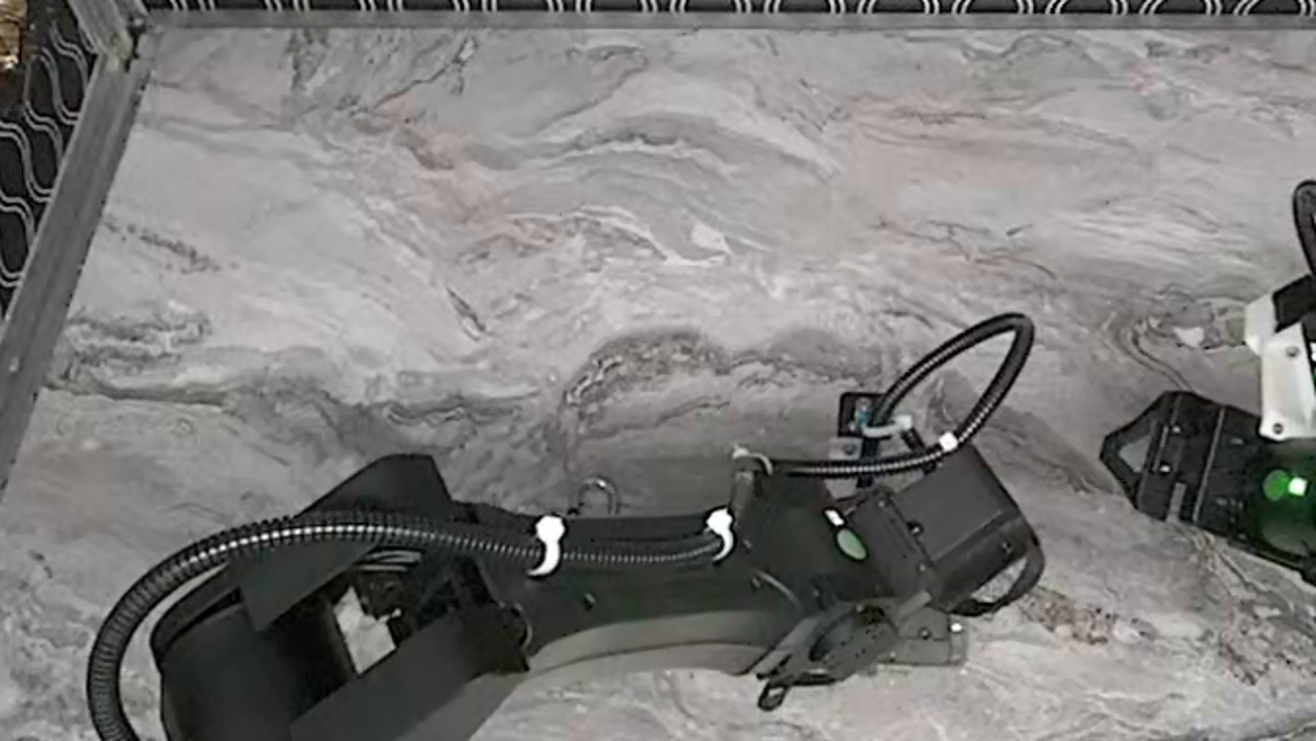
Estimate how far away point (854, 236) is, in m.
1.089
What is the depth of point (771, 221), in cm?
109.5
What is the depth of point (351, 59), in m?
1.198
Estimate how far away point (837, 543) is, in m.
0.648
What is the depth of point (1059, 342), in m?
1.035
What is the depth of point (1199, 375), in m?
1.014
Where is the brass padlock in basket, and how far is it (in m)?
(0, 12), 0.828 m
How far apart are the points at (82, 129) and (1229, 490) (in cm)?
95.1
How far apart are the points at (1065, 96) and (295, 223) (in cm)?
61.4
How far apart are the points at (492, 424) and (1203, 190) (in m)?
0.565
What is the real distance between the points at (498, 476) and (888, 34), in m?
0.495
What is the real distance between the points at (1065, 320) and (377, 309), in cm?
49.6
